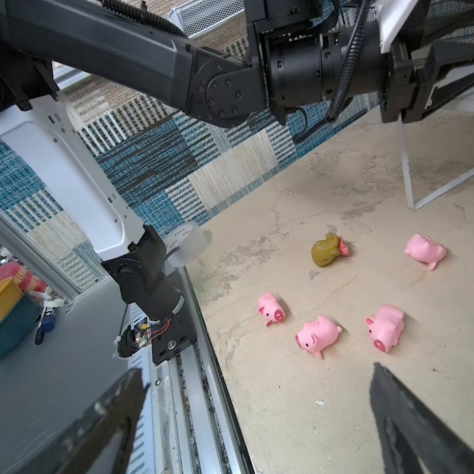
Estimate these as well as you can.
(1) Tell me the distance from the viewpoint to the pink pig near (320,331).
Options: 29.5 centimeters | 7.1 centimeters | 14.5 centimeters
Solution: 29.5 centimeters
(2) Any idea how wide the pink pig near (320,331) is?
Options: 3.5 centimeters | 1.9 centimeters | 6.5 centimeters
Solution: 3.5 centimeters
